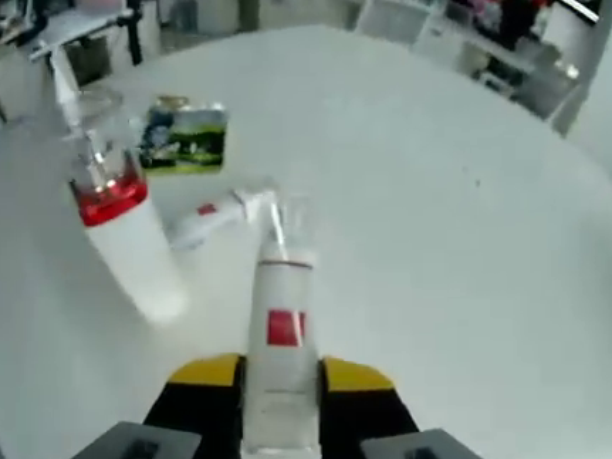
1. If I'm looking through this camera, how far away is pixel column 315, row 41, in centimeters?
72.7 cm
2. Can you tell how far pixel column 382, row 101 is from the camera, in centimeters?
49.5 cm
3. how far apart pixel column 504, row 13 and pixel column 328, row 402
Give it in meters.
4.543 m
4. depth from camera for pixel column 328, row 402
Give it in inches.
3.2 in
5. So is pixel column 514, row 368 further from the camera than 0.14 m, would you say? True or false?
true
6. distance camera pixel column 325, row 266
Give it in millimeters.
258 mm
